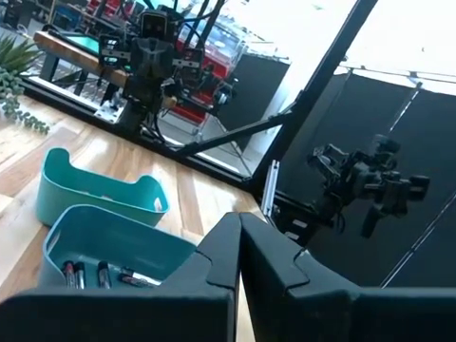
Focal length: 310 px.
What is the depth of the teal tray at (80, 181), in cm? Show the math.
Physical size ≈ 15.8 cm
Edge pixels: (39, 187), (161, 187)
Apparent size = 161 − 39 = 122 px
Distance from the camera = focal length × physical size ÷ apparent size = 310 × 15.8 ÷ 122 = 40.1 cm
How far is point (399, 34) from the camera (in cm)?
275.5
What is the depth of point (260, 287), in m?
0.08
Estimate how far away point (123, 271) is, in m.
0.34
